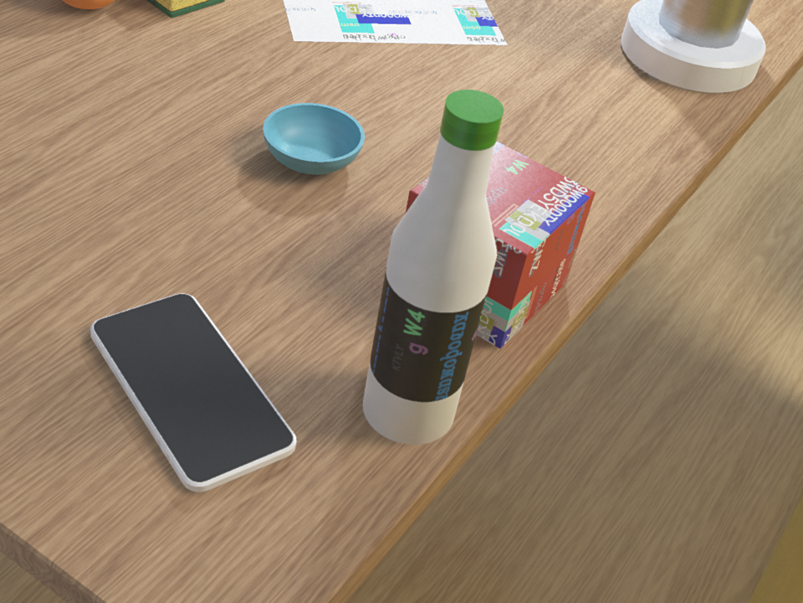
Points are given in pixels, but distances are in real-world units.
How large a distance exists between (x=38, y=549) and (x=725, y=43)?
78.5cm

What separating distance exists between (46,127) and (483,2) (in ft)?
1.58

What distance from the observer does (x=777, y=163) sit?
246.7 cm

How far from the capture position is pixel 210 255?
2.593 ft

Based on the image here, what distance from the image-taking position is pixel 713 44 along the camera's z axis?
3.450ft

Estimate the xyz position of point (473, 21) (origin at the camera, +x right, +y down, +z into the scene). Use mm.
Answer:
(72, -280, 1098)

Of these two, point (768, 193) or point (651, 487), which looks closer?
point (651, 487)

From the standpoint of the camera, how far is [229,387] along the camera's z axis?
0.69 meters

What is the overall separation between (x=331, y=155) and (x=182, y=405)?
0.29 meters

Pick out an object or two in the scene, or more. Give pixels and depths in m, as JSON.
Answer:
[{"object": "bowl", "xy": [313, 137], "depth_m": 0.905}]

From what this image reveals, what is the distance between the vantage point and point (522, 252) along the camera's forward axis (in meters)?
0.70

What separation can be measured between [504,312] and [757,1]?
67.8 cm

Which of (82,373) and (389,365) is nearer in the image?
(389,365)

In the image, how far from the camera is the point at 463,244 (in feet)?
1.93

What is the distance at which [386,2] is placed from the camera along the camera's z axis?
3.613ft

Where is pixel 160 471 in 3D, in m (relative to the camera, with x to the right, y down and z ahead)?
(-0.142, 0.100, 0.646)

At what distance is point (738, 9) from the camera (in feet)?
3.38

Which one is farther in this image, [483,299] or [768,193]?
[768,193]
